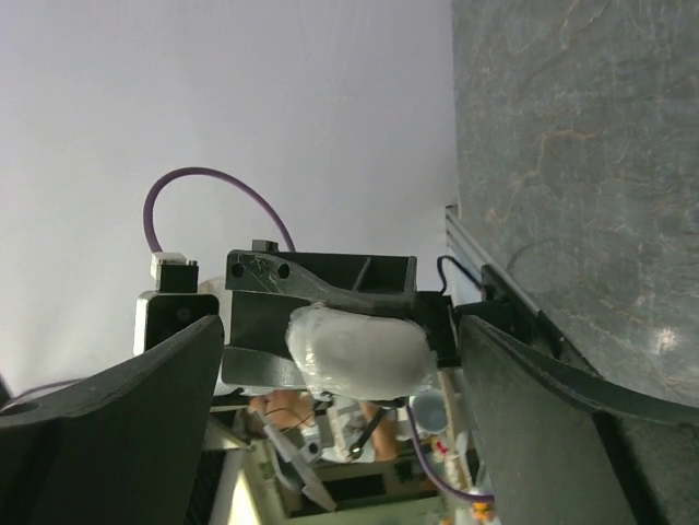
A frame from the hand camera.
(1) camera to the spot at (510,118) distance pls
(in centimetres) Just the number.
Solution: 43.7
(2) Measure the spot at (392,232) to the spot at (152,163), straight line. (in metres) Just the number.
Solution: 0.426
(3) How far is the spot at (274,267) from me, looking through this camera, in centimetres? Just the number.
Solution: 21.2
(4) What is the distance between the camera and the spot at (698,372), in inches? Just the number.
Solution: 9.4
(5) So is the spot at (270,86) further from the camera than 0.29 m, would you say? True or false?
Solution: true
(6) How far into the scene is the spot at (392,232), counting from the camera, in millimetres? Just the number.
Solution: 781
